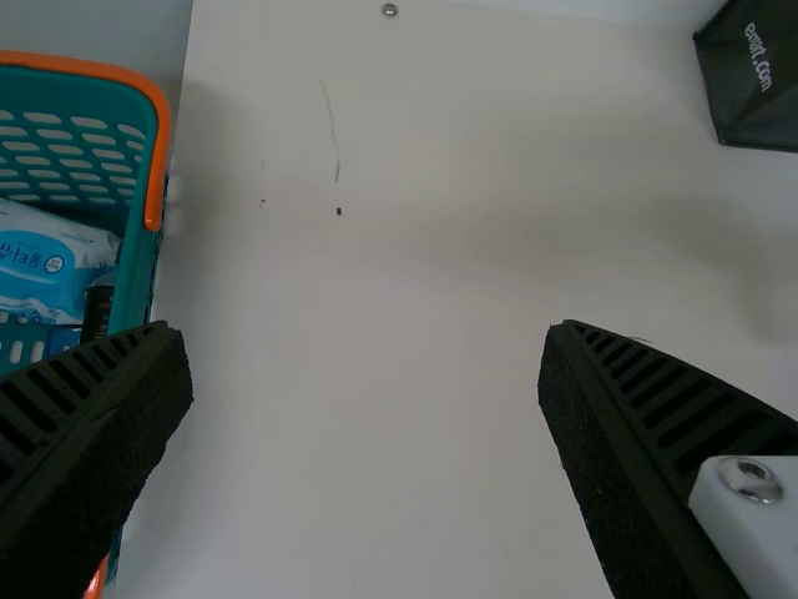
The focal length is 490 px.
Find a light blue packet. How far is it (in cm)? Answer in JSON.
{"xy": [54, 256], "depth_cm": 42.8}
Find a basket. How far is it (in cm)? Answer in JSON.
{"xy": [84, 125], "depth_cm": 37.7}
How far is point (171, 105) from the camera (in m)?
0.42
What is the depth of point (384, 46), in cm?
43.2
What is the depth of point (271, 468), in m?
0.32
